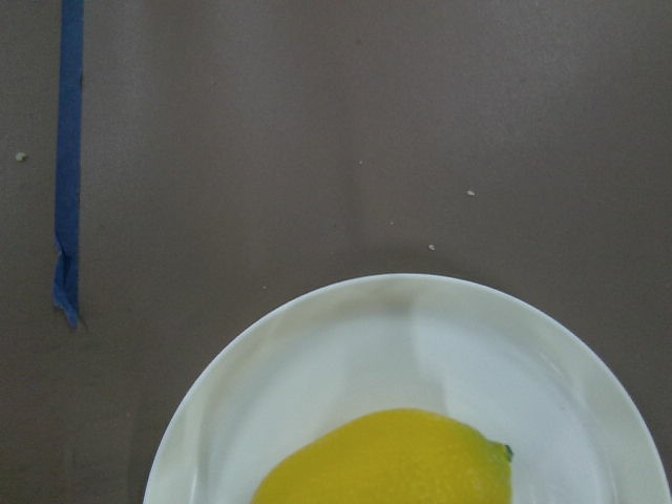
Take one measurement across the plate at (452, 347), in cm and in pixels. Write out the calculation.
True span ≈ 15.3 cm
Opposite edges: (190, 389), (623, 389)
Span in pixels = 623 − 190 = 433 px
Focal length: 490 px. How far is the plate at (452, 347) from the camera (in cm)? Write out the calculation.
Depth = focal length × true span / span in pixels = 490 × 15.3 / 433 = 17.3 cm
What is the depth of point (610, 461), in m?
0.179
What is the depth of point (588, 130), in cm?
20.3
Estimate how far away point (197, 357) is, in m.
0.192
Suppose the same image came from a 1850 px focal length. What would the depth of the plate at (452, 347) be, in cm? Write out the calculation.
Depth = focal length × true span / span in pixels = 1850 × 15.3 / 433 = 65.4 cm
